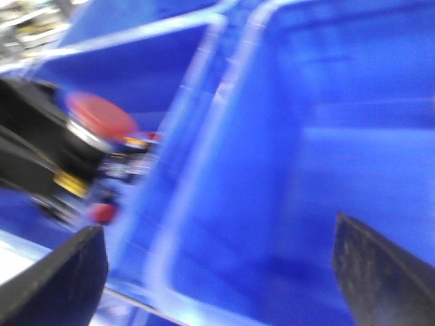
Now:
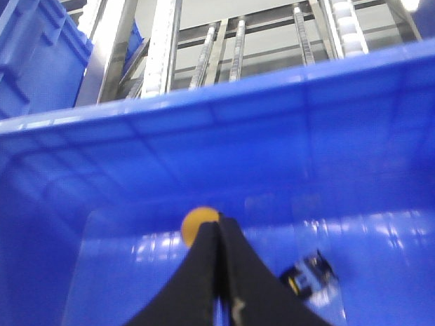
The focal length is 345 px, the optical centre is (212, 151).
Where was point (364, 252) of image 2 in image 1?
out of view
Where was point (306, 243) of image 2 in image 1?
out of view
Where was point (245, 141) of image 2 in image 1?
out of view
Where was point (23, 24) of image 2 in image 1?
out of view
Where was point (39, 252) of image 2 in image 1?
[283, 118]
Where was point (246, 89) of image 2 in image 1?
out of view
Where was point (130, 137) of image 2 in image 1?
[400, 7]
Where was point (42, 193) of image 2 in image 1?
[290, 72]
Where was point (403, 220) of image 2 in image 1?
out of view
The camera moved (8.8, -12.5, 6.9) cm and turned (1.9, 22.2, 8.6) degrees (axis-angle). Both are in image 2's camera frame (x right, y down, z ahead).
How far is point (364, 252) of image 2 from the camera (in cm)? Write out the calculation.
In image 1: out of view, so can't triangulate
Depth ≈ 32.2 cm
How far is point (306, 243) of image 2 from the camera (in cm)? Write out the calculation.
In image 1: out of view, so can't triangulate
Depth ≈ 33.9 cm
